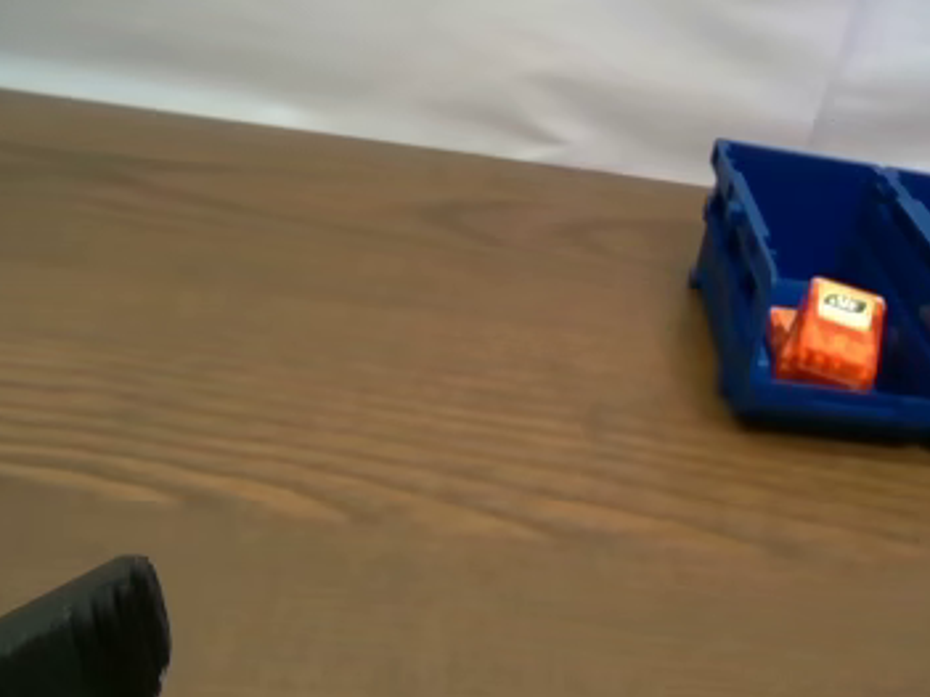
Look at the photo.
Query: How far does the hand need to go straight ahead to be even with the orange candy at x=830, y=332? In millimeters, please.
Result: 283 millimeters
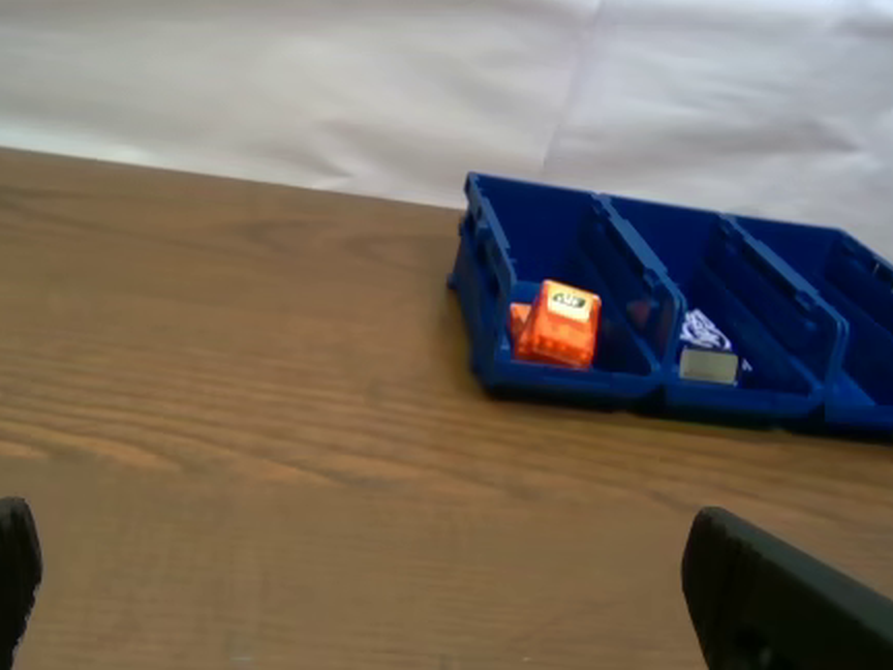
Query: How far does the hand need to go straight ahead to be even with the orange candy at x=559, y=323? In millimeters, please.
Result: 282 millimeters
